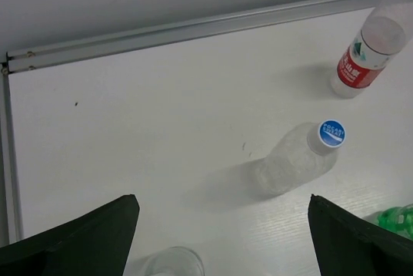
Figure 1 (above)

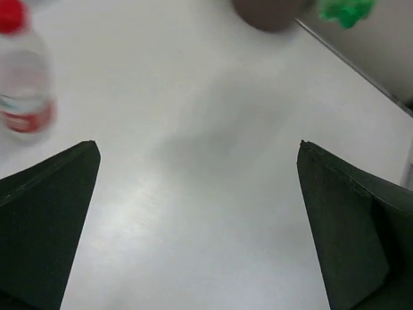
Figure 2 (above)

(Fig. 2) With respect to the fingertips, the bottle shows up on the left side of the frame.
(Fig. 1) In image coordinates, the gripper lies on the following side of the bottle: left.
